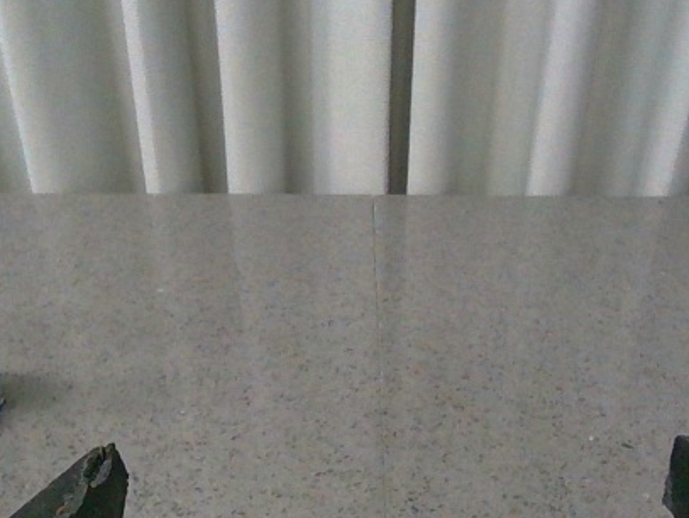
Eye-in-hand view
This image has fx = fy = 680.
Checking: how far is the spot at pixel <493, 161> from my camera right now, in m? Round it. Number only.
0.68

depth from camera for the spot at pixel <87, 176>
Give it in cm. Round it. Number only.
68

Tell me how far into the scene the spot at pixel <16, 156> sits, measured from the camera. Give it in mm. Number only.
669

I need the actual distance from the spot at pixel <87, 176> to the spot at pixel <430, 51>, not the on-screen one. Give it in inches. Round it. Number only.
14

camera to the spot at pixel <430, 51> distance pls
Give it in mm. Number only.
615

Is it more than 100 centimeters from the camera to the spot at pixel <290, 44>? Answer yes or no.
No

